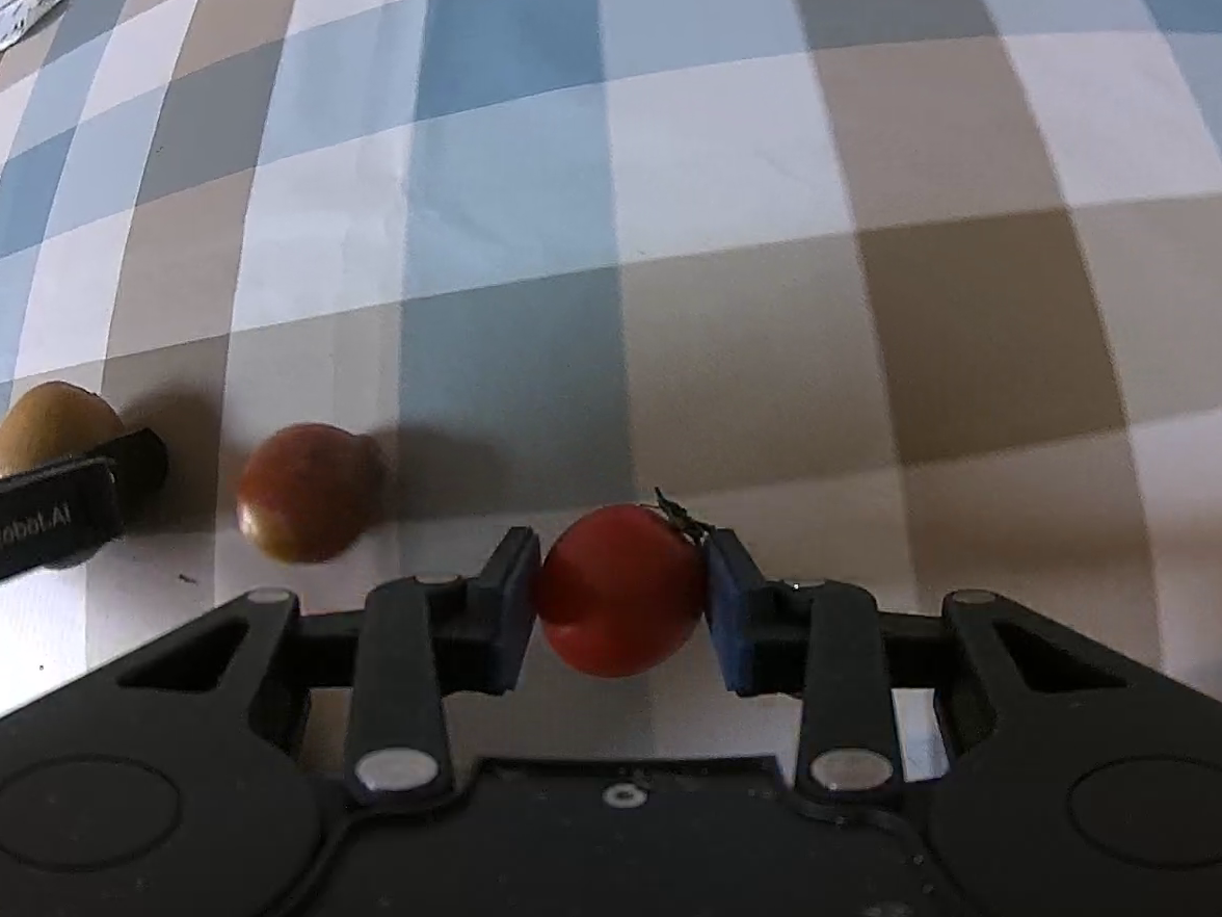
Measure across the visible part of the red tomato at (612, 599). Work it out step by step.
Actual size ≈ 3.1 cm
Endpoints: (557, 655), (681, 530)
Size in pixels = √((681 − 557)² + (655 − 530)²) = 176 px
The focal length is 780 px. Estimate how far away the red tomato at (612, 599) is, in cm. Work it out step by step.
Distance = focal length × actual size / size in pixels = 780 × 3.1 / 176 = 13.7 cm
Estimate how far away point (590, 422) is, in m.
0.199
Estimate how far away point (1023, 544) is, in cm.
16.7
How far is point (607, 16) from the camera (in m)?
0.244
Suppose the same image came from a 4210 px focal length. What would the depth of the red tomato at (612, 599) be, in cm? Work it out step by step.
Distance = focal length × actual size / size in pixels = 4210 × 3.1 / 176 = 74.2 cm
